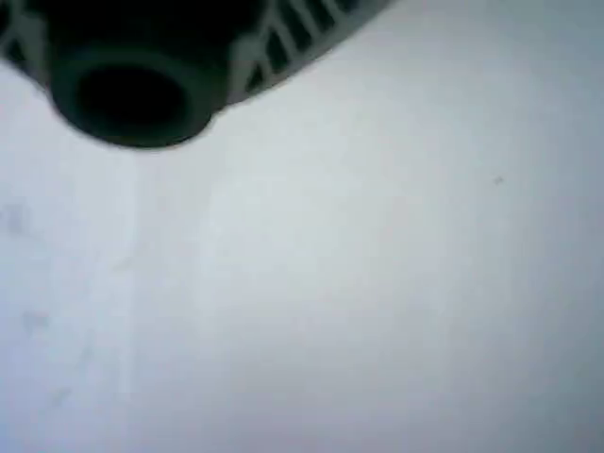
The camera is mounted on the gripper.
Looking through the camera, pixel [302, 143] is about 215 mm away.
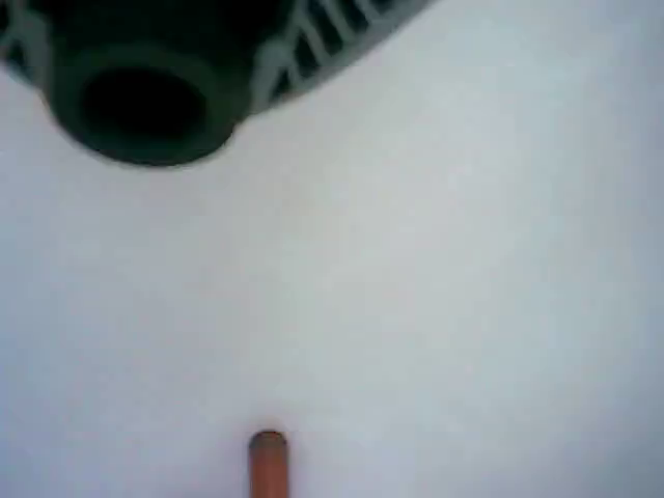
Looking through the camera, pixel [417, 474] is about 190 mm away.
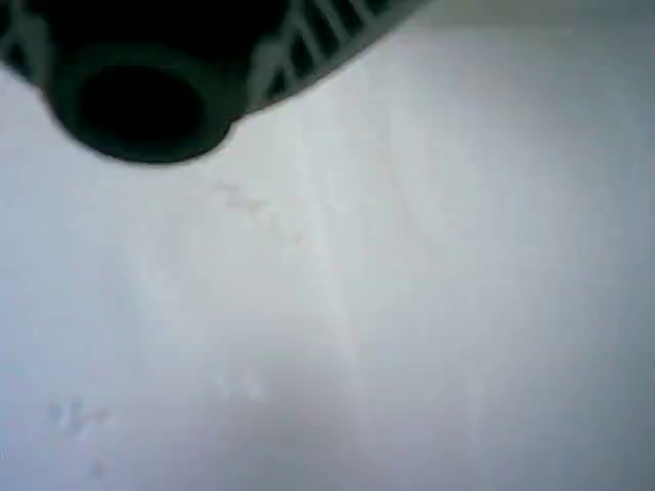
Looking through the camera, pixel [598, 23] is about 178 mm away.
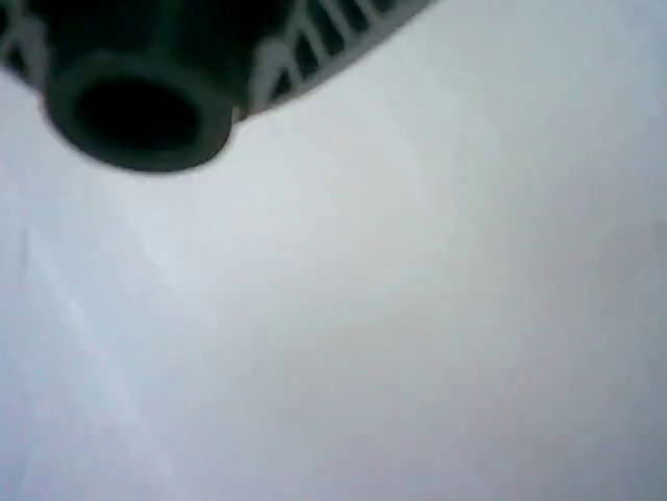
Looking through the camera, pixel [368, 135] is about 186 mm away.
